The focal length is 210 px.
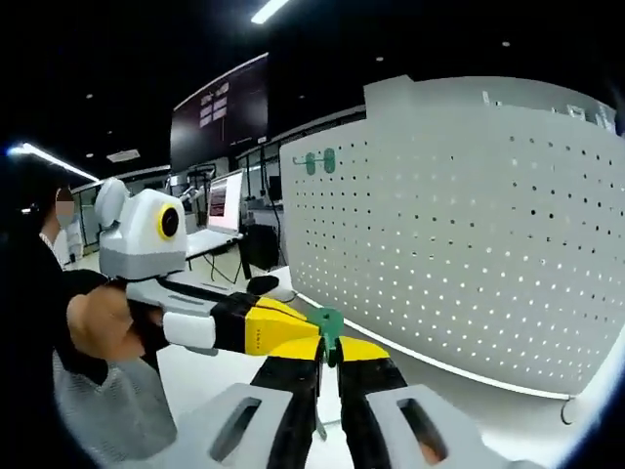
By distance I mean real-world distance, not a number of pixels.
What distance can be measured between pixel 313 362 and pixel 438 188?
0.760ft

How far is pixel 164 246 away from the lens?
11.8cm

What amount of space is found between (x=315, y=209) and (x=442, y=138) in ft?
0.856

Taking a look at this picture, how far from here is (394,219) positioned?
27.6 cm

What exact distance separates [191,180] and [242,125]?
492.4cm

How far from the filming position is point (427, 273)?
0.834 feet

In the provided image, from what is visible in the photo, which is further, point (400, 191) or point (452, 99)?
point (452, 99)

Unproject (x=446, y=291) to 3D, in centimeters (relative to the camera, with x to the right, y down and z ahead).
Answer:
(16.3, 7.0, 23.5)

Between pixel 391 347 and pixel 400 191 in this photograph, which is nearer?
pixel 400 191

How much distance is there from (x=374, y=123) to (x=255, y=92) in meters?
0.496

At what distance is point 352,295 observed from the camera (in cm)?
37.1

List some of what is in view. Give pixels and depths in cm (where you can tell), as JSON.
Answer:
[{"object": "green hook assembly", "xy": [330, 325], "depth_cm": 12.3}, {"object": "cable", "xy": [562, 410]}]

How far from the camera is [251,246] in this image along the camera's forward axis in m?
2.672

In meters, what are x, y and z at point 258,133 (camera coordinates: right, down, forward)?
(-0.201, -0.322, 0.544)

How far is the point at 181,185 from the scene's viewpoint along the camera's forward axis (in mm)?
4236

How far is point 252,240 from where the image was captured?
2651mm

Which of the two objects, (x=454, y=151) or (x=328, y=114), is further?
(x=328, y=114)

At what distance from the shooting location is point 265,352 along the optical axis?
0.103m
